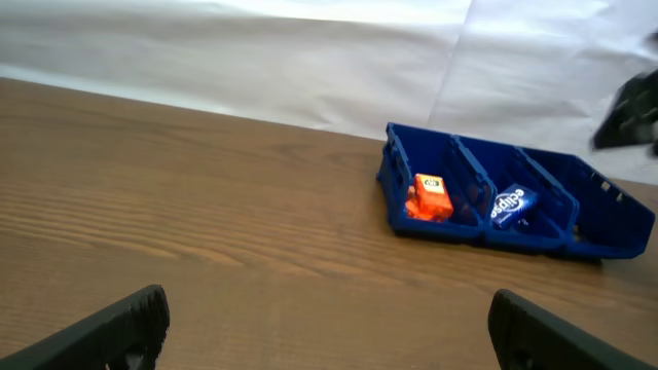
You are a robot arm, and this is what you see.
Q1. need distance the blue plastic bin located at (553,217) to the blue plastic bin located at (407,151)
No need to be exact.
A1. 0.20 m.

